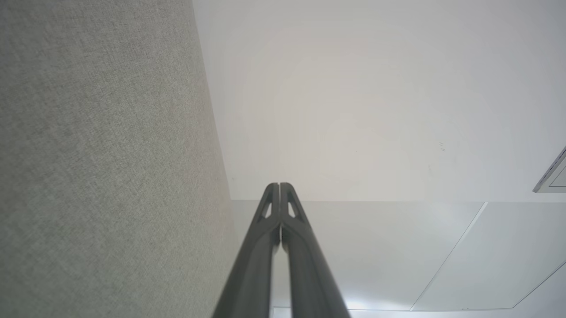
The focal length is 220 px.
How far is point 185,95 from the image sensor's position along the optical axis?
0.874ft

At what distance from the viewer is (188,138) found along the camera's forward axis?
0.274 m

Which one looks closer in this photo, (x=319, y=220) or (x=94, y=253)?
(x=94, y=253)

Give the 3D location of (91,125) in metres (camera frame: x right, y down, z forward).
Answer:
(-0.126, -0.015, 0.140)

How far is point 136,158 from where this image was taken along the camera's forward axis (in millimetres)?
181

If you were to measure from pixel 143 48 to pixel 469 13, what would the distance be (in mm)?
583

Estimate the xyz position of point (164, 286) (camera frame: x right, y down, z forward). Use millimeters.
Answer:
(-125, 147, 224)

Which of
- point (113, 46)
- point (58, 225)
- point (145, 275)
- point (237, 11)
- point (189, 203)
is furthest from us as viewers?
point (237, 11)

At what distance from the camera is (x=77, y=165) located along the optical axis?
13.1cm

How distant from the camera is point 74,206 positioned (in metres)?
0.129

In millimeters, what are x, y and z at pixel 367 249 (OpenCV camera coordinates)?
(347, 407, 865)

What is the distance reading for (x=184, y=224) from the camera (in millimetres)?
265

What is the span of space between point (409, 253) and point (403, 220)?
0.655 ft

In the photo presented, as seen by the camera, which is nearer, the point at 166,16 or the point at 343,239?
the point at 166,16

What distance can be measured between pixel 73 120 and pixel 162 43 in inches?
5.12

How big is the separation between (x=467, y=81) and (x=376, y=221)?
1.722ft

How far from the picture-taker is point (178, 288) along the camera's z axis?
25.5 centimetres

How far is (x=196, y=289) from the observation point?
307 mm

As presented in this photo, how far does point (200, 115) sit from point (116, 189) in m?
0.174

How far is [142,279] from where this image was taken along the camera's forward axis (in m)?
0.191

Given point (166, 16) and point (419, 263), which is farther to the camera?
point (419, 263)

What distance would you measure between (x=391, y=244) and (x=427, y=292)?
1.394 feet

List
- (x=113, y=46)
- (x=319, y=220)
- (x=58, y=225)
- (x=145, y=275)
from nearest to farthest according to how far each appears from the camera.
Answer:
(x=58, y=225), (x=113, y=46), (x=145, y=275), (x=319, y=220)
